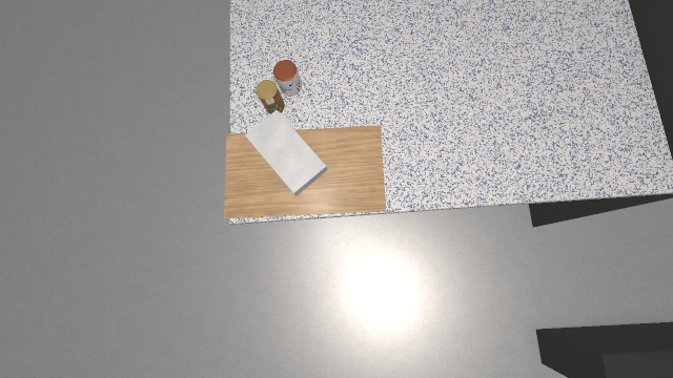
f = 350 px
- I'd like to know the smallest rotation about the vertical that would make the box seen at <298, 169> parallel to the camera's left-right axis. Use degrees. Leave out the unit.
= 50
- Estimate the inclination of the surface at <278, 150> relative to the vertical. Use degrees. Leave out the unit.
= 90
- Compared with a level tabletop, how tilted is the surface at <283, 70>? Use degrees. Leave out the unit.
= 0
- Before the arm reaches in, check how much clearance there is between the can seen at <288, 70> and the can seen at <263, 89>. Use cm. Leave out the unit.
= 1.8
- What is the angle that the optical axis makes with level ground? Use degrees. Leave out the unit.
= 77
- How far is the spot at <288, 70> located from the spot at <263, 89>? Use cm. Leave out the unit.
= 10.1
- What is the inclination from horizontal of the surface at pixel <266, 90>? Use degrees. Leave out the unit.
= 1
